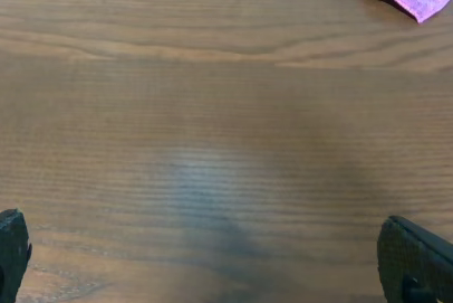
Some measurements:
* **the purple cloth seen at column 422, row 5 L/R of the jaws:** Right
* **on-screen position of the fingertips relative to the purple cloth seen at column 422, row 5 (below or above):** Below
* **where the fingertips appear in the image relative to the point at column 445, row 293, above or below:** Above
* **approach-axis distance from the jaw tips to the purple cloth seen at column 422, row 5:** 30.1 centimetres
